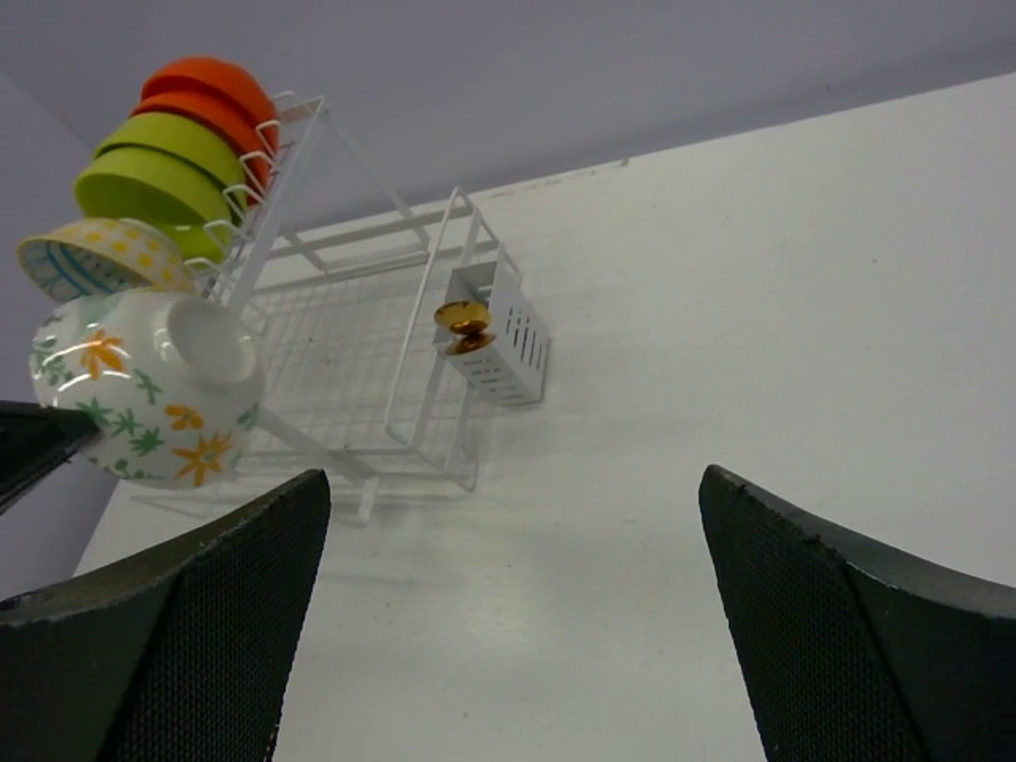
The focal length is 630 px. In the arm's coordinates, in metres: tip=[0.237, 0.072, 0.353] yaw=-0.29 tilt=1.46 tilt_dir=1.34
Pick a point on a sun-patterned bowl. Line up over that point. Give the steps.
Sun-patterned bowl: pixel (161, 365)
Spot straight below the gripper: (742, 670)
Error right in the image ≈ -0.200 m
Error up in the image ≈ 0.103 m
Image right, in the arm's axes = (cos(yaw), sin(yaw)) = (cos(-0.29), sin(-0.29)) = (0.958, -0.286)
Image up, in the arm's axes = (-sin(yaw), cos(yaw)) = (0.286, 0.958)
Move = error right × image right + error up × image up = -0.200 × (0.958, -0.286) + 0.103 × (0.286, 0.958) = (-0.162, 0.156) m
Target = tip + move = (0.237, 0.072) + (-0.162, 0.156) = (0.075, 0.228) m
Length of the move = √((-0.162)² + 0.156²) = 0.225 m
Already lined up (within 0.02 m)? 0.225 ≥ 0.02, so no
